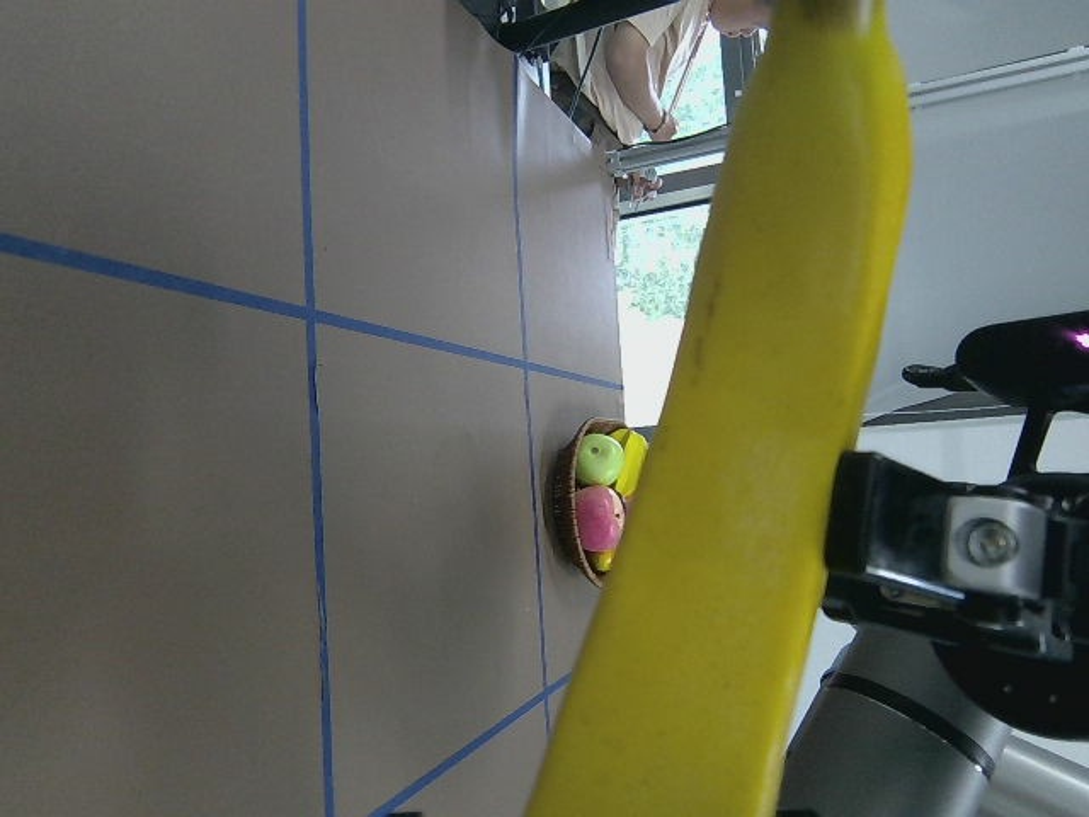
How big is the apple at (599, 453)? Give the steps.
Actual size ≈ 6.7 cm
Opposite edges: (599, 434), (599, 484)
Size in pixels = 484 − 434 = 50 px
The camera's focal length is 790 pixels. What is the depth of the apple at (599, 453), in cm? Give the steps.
Depth = focal length × actual size ÷ size in pixels = 790 × 6.7 ÷ 50 = 105.9 cm
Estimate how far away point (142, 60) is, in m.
0.485
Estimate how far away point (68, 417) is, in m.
0.423
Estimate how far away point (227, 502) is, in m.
0.521
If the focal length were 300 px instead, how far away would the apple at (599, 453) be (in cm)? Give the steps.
Depth = focal length × actual size ÷ size in pixels = 300 × 6.7 ÷ 50 = 40.2 cm
